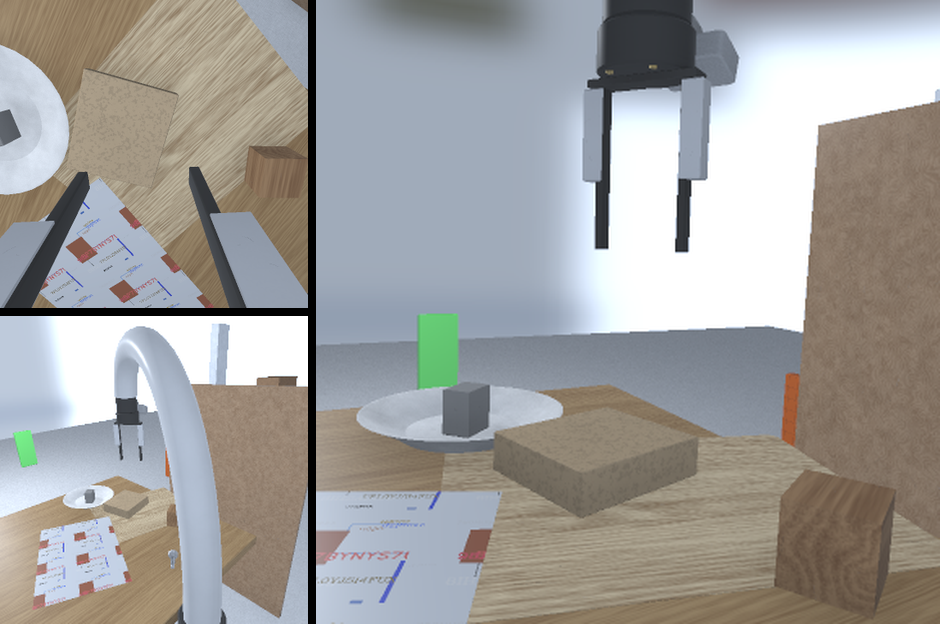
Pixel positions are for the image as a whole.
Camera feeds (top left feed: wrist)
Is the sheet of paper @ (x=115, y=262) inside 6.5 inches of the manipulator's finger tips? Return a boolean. False
